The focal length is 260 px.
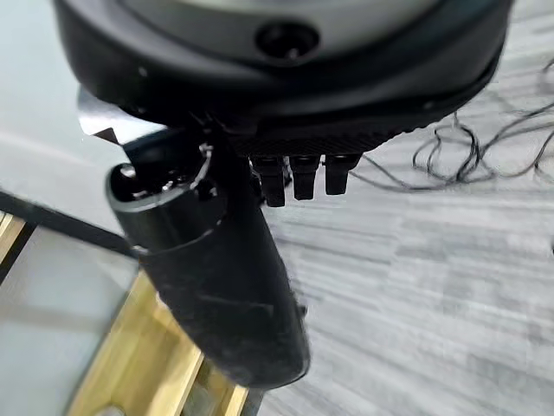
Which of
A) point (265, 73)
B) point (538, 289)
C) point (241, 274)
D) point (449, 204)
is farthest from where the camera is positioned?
point (449, 204)

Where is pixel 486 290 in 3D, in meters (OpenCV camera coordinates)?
(0.418, 0.150, 0.526)

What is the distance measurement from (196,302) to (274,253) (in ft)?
0.095

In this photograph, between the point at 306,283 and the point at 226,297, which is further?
the point at 306,283

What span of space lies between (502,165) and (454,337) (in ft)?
1.326

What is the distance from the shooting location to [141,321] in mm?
646

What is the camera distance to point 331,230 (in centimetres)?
80.8

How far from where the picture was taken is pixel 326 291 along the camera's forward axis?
73.0 cm

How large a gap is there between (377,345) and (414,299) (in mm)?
133

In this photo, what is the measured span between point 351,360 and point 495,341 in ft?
0.944

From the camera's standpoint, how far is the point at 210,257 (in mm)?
69

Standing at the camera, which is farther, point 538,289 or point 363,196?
point 363,196

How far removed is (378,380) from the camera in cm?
57.0

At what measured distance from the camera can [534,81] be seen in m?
0.639

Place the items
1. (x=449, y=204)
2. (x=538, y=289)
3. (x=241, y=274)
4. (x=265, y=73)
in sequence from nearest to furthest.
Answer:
(x=265, y=73) → (x=241, y=274) → (x=538, y=289) → (x=449, y=204)

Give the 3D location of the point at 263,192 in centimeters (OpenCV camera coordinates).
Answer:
(-0.7, -1.3, 14.7)

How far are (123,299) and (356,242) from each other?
2.024ft

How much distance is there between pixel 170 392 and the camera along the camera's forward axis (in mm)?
521

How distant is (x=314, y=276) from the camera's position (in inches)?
30.47

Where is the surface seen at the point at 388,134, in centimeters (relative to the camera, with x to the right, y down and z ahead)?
(2.8, -2.0, 6.6)

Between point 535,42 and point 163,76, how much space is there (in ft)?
3.391

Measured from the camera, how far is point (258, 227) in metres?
0.080
